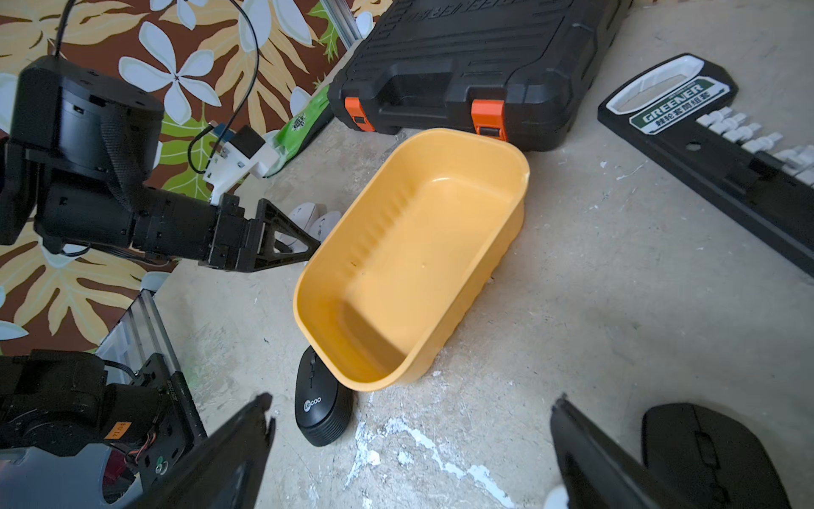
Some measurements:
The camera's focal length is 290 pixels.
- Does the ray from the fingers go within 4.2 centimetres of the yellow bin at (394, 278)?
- No.
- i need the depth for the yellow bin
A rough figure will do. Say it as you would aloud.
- Thirty-four centimetres.
